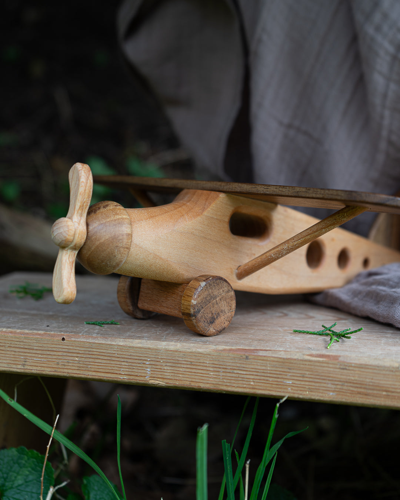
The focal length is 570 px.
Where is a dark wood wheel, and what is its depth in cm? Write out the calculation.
Position in the image: (208, 305)
Opposite edges: (203, 334), (213, 276)
Size in the image = sqrt((213 - 203)^2 + (334 - 276)^2) = 59 px
True size ≈ 4.2 cm
Distance = focal length * true size / size in the image = 570 * 4.2 / 59 = 40.6 cm
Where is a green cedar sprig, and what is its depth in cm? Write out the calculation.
Position in the image: (331, 333)
Opposite edges: (293, 331), (360, 331)
Size in the image = 360 - 293 = 67 px
True size ≈ 4.8 cm
Distance = focal length * true size / size in the image = 570 * 4.8 / 67 = 40.8 cm
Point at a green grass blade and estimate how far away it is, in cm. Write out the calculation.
Position in the image: (245, 444)
Opposite edges: (234, 487), (258, 397)
Size in the image = sqrt((258 - 234)^2 + (487 - 397)^2) = 93 px
True size ≈ 6.1 cm
Distance = focal length * true size / size in the image = 570 * 6.1 / 93 = 37.4 cm
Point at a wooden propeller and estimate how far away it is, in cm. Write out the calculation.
Position in the image: (71, 233)
Opposite edges: (59, 303), (82, 163)
Size in the image = sqrt((82 - 59)^2 + (303 - 163)^2) = 142 px
True size ≈ 9.3 cm
Distance = focal length * true size / size in the image = 570 * 9.3 / 142 = 37.3 cm
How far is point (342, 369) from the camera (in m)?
0.361
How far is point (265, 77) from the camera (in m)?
0.590
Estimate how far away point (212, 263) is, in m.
0.429
